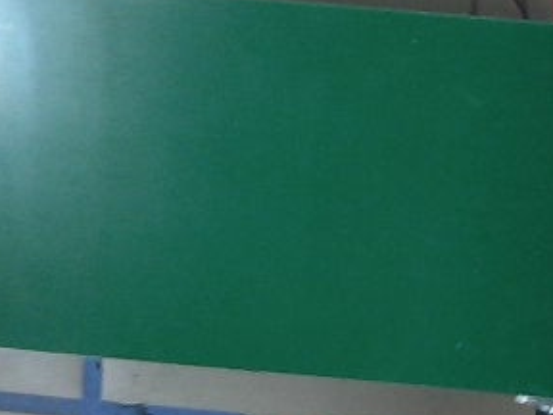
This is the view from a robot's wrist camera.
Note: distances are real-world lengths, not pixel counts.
From pixel 356,148 to pixel 139,10 it is 0.099 metres.
The z-distance from the camera to pixel 358,389 is 0.437 metres.
The photo places pixel 336,68 at a depth of 0.350 metres.
The estimated depth of pixel 139,10 from the camera is 0.360 metres.
The segment joining pixel 336,68 and pixel 358,389 has a length of 0.168 metres.
Relative to pixel 31,14, pixel 129,385 is further back by 0.087 metres.
The 3D distance between pixel 310,87 and pixel 129,385 comes to 0.189 metres.
In this image, the depth of pixel 310,87 is roughly 0.353 metres.
